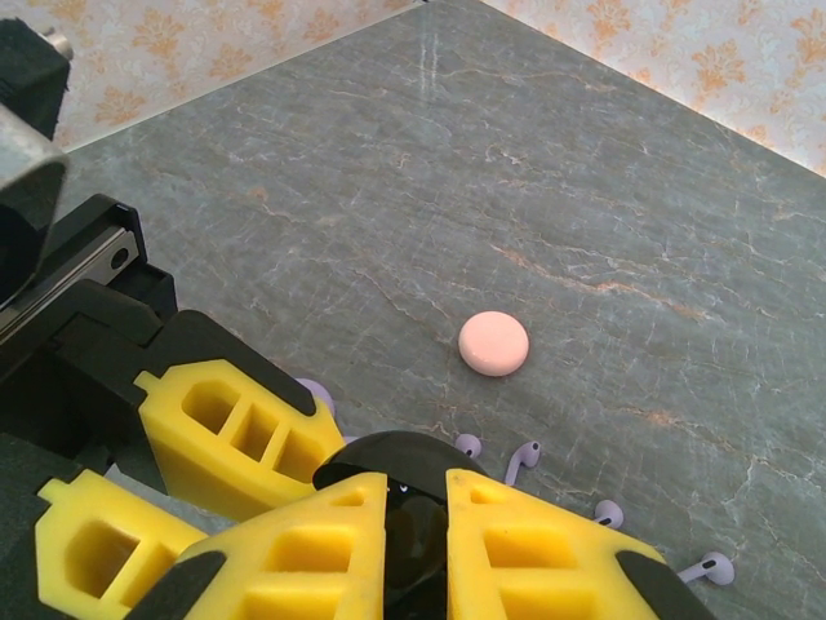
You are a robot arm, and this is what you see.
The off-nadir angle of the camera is 34°.
